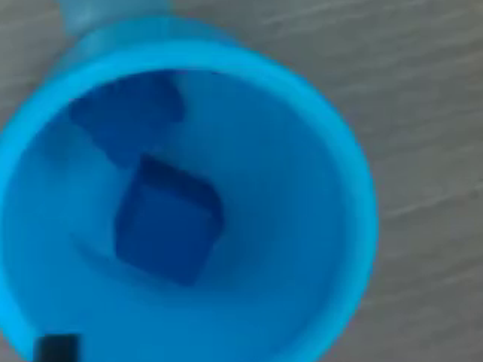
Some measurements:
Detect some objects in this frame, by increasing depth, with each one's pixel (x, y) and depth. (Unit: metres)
- blue cube: [169, 221], 0.268 m
- blue cube: [127, 118], 0.271 m

